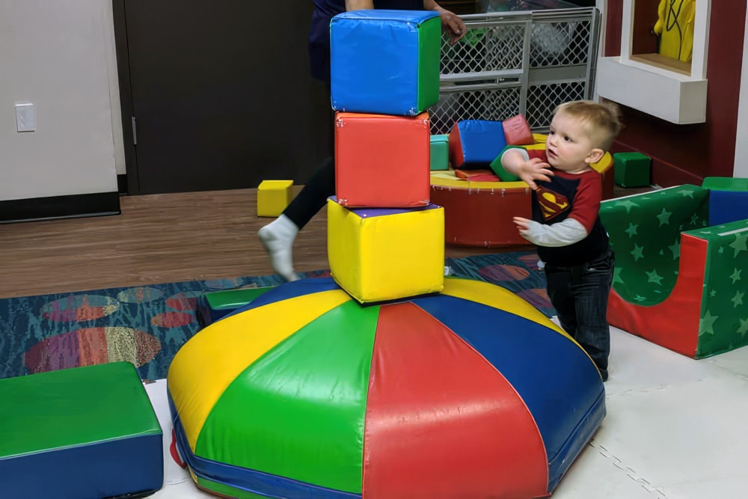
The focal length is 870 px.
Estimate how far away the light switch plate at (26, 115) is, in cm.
416.4
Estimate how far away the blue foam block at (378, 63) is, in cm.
212.7
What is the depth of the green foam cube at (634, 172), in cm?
470.7
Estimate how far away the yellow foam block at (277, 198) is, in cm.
429.7
